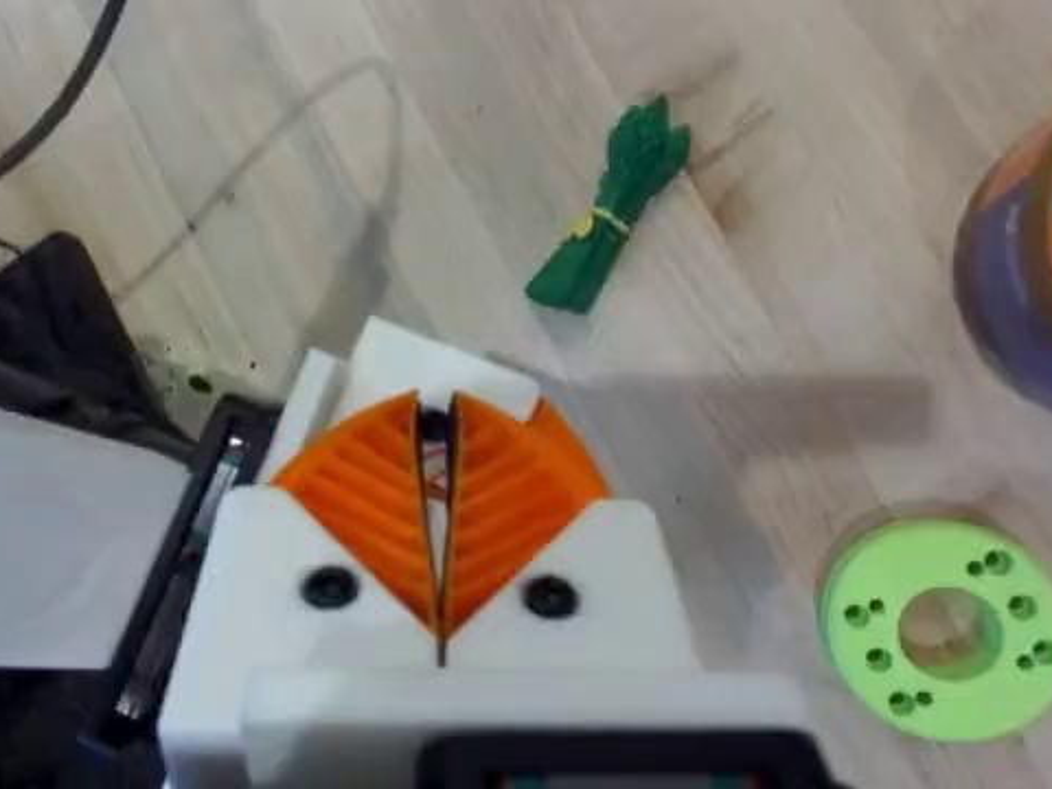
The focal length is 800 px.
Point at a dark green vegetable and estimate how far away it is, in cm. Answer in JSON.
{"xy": [610, 209], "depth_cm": 35.4}
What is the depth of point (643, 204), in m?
0.363
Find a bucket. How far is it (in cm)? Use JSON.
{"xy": [1044, 242], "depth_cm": 25.2}
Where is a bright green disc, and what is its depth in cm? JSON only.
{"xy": [936, 625], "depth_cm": 34.0}
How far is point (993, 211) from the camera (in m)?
0.298
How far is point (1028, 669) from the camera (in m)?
0.316
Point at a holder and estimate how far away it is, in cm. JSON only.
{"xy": [410, 358], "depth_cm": 20.5}
